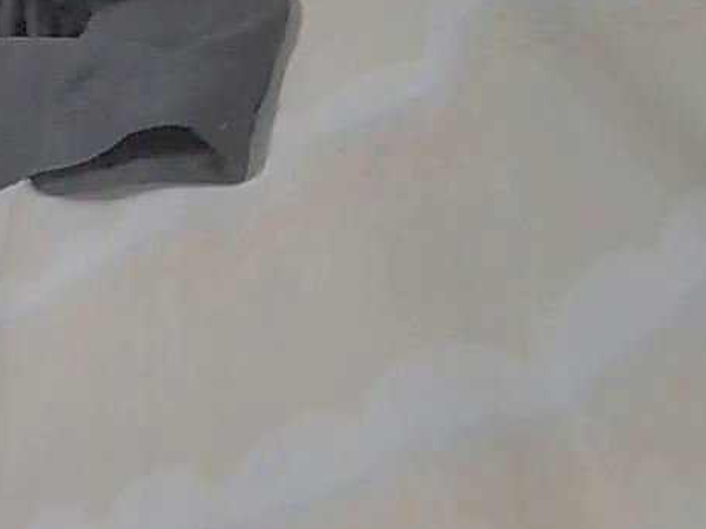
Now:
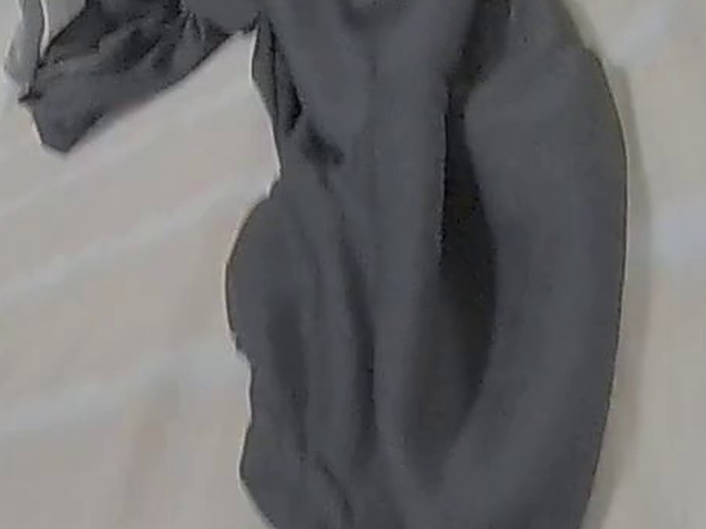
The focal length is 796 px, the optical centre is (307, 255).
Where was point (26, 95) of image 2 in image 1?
out of view
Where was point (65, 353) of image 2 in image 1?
out of view
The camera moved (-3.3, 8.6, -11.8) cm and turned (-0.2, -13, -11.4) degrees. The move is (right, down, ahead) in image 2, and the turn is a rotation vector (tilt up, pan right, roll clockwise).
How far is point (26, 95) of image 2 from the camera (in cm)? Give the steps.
Match in image 1: out of view, so can't triangulate
Depth by eye ≈ 51.4 cm
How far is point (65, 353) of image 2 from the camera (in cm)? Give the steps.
Match in image 1: out of view, so can't triangulate
Depth by eye ≈ 29.1 cm
